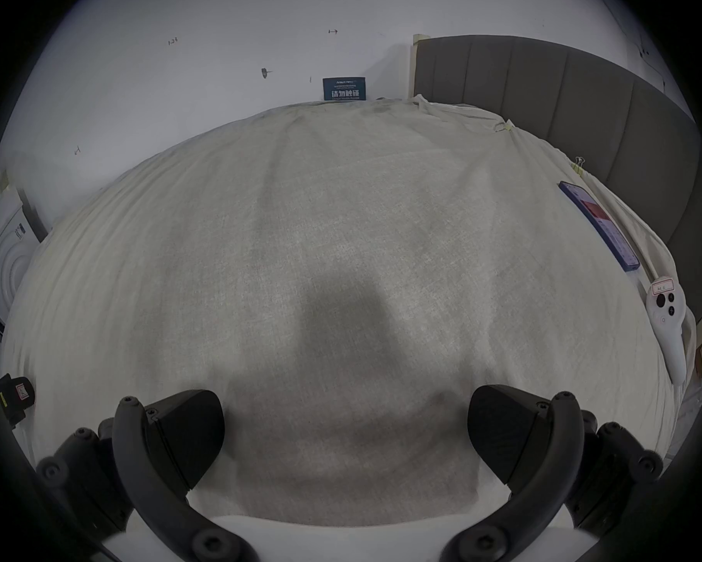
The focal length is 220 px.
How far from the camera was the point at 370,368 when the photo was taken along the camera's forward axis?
8.5 cm

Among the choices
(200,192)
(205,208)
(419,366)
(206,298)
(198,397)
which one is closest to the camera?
(198,397)

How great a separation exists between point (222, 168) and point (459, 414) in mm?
320

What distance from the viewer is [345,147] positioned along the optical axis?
9.03 inches

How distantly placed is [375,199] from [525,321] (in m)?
0.128

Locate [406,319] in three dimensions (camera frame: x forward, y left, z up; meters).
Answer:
(0.098, -0.026, -0.018)

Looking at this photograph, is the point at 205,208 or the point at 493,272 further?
the point at 205,208

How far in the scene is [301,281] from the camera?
0.112 m

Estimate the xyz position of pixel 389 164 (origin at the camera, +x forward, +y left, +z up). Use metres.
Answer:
(0.194, -0.037, 0.114)

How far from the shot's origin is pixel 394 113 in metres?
0.377

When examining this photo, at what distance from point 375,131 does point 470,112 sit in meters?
0.358

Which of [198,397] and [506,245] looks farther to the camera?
[506,245]

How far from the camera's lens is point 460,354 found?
0.086m

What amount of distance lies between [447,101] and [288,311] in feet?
2.576

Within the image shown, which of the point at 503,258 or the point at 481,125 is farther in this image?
the point at 481,125

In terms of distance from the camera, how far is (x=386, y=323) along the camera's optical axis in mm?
97

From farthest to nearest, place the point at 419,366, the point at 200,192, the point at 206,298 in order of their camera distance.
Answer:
the point at 200,192
the point at 206,298
the point at 419,366

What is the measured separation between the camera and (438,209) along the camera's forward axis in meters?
0.147

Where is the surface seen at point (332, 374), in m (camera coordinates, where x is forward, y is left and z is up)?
(0.084, 0.007, -0.038)

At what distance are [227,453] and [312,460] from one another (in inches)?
1.44

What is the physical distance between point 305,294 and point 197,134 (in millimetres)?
971

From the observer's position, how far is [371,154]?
212 millimetres

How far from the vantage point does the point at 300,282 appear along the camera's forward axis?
112 mm
